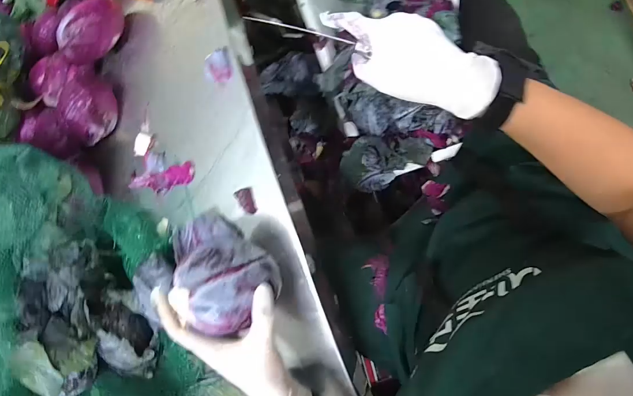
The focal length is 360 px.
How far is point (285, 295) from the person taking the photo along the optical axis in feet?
1.36

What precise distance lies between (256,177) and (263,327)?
0.17m

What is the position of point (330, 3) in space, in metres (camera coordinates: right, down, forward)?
(0.034, -0.560, 0.913)

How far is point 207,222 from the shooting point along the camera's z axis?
0.41 metres

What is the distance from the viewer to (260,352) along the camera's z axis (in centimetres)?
30.7

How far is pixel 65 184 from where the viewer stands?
16.15 inches

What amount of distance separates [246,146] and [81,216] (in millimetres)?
289

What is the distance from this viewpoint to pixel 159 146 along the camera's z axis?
0.45 meters

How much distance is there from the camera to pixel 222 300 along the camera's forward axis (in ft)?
0.99

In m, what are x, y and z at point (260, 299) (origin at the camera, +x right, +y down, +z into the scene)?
(-0.052, 0.093, 0.317)

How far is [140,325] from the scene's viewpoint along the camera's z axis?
0.44m

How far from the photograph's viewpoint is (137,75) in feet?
1.52

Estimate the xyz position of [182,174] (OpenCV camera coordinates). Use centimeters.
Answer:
(-17.4, -3.2, 43.7)

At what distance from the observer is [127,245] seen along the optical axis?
42.8 cm
